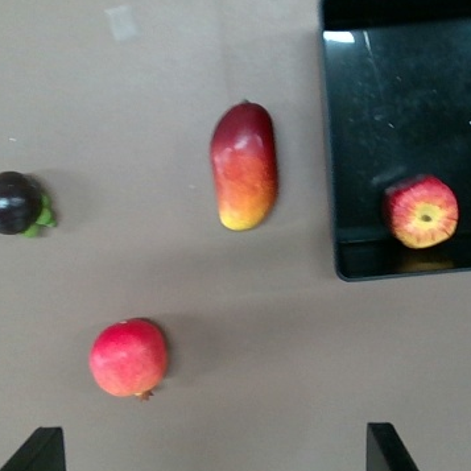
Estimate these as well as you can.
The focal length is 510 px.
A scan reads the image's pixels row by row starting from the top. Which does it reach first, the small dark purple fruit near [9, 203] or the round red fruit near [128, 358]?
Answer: The small dark purple fruit.
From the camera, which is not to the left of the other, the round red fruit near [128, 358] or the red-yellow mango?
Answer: The red-yellow mango.
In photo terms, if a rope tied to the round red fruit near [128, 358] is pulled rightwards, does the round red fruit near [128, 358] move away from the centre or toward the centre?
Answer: Toward the centre.
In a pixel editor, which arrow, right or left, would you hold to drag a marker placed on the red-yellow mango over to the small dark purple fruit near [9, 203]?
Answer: Left.
